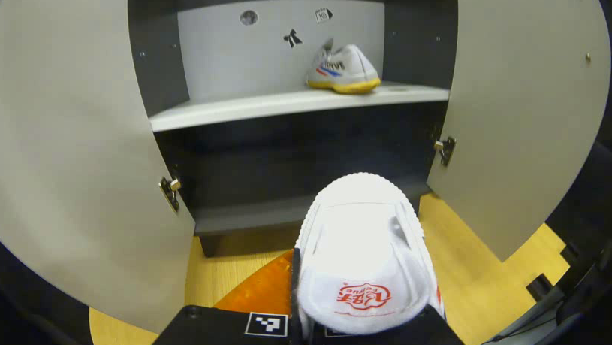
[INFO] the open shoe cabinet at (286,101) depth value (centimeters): 28.1
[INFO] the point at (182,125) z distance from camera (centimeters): 26.4
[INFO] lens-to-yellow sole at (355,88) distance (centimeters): 29.2
